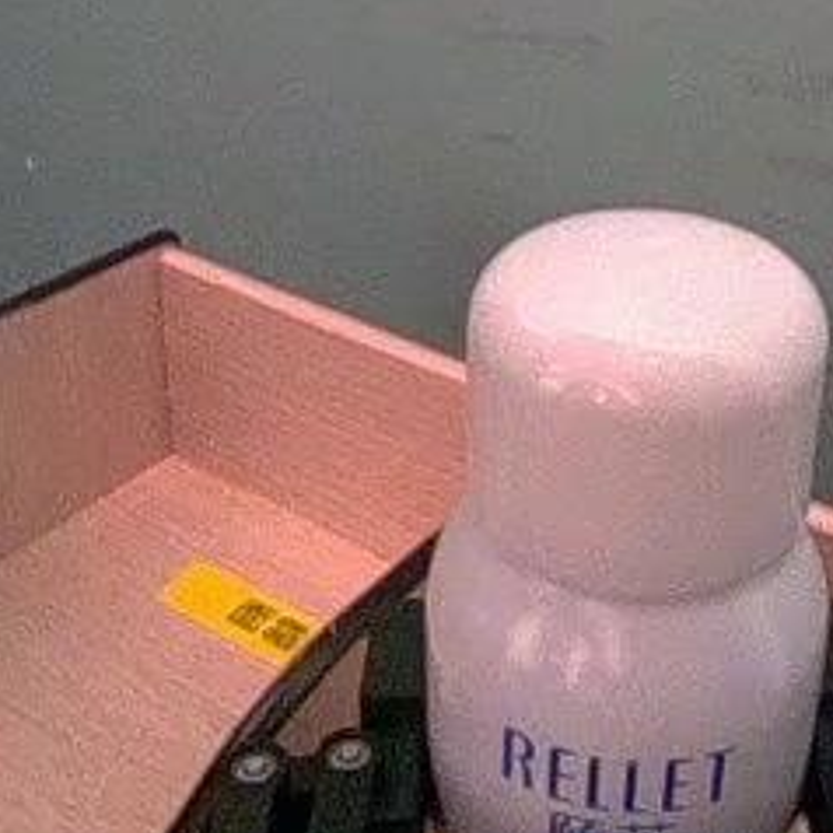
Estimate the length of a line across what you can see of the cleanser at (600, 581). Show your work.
Real size: about 3.9 cm
Opposite edges: (428, 581), (824, 581)
Size in the image = 824 - 428 = 396 px
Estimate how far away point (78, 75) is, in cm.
44.6
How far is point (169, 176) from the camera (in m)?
0.437
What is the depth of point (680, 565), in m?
0.120
